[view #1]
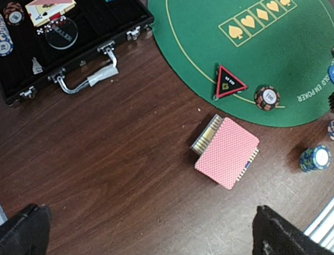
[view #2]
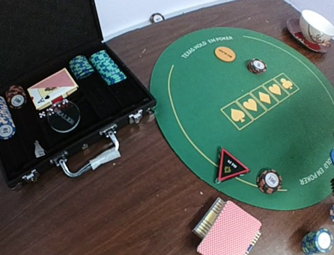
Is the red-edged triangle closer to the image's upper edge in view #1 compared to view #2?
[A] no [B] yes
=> B
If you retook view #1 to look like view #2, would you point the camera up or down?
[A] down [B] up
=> B
